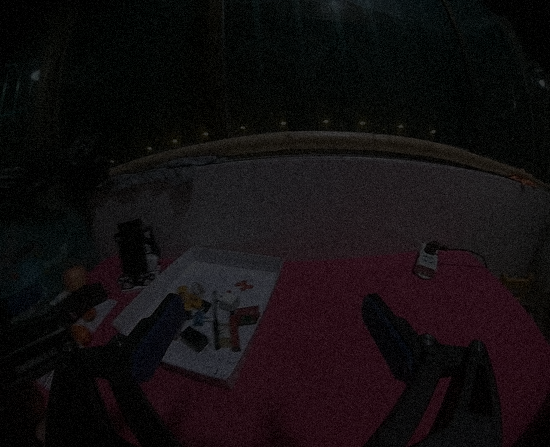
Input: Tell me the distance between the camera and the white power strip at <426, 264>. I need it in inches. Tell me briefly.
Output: The depth is 15.6 inches.
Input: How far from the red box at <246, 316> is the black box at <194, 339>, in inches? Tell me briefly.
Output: Somewhere around 3.9 inches.
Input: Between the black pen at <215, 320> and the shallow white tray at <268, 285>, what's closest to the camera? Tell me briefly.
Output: The nearer one is the black pen.
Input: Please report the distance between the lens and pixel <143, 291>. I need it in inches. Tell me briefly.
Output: The camera is 14.4 inches from pixel <143, 291>.
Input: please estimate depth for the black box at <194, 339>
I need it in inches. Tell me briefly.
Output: It's about 11.6 inches away.
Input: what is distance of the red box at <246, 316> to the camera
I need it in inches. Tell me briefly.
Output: 13.2 inches or so.
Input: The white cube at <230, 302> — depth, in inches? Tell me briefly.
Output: Approximately 14.4 inches.
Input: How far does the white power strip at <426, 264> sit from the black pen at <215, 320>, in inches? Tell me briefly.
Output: About 18.6 inches, straight-line.
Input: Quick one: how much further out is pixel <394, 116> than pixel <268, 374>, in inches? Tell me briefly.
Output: Around 10.9 inches, I think.
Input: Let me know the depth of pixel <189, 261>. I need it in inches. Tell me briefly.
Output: Around 20.4 inches.
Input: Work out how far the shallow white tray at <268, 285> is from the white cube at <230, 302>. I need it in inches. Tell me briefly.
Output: Approximately 4.1 inches.
